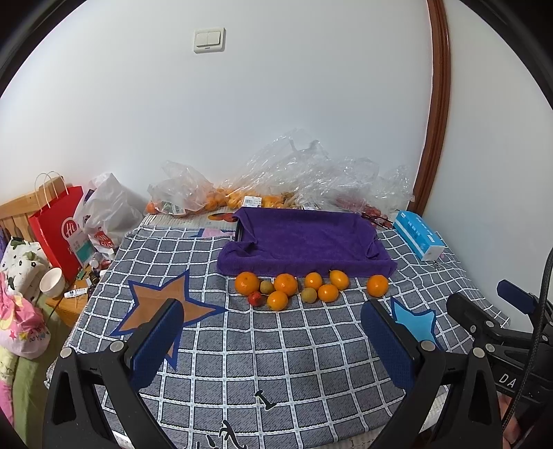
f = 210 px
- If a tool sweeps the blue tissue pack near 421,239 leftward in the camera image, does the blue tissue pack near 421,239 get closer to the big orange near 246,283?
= yes
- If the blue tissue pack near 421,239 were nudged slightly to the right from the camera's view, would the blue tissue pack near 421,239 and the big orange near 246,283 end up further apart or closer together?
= further apart
